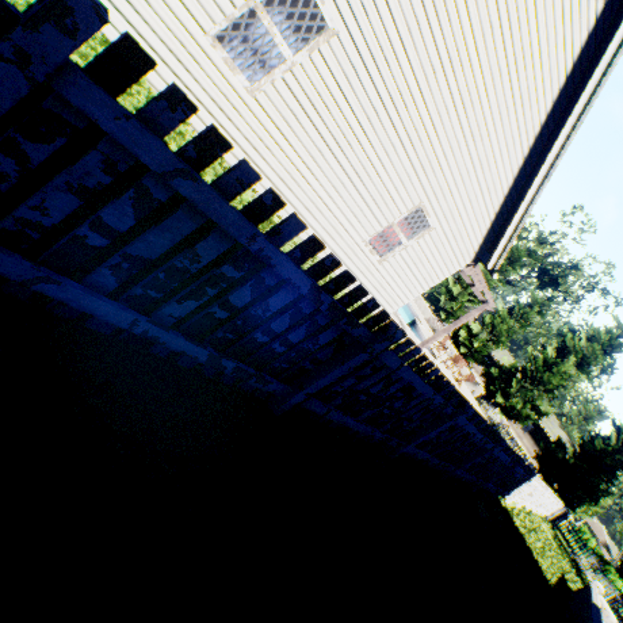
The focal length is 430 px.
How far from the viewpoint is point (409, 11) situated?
6.14 meters

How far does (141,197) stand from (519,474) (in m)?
11.8

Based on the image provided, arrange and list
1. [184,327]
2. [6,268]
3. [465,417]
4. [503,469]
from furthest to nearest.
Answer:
[503,469]
[465,417]
[184,327]
[6,268]

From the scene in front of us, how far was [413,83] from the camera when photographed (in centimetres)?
701

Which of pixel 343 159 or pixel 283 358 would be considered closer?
pixel 283 358

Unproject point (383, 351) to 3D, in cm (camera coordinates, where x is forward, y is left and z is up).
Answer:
(357, -62, -33)

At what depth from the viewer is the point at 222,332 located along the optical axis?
2806 millimetres

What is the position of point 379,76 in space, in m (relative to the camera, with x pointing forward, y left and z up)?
(6.77, -1.12, 3.78)

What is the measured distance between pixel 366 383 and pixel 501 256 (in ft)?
27.4

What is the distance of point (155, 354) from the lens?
2.76 meters

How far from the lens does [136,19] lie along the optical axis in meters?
5.43

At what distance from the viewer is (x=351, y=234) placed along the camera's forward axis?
925 cm

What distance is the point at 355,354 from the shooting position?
11.2 ft

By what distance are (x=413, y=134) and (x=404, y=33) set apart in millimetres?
1790

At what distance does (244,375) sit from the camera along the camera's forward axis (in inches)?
125

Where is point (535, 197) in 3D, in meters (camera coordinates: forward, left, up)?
(9.39, -5.18, 2.62)

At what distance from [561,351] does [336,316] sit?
127 ft

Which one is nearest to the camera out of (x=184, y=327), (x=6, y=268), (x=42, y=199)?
(x=42, y=199)

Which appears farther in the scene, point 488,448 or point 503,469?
point 503,469

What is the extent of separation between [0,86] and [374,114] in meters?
6.73

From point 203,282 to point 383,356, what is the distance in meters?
1.79

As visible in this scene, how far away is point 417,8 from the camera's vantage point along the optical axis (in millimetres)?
6145

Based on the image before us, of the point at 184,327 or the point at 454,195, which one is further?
the point at 454,195
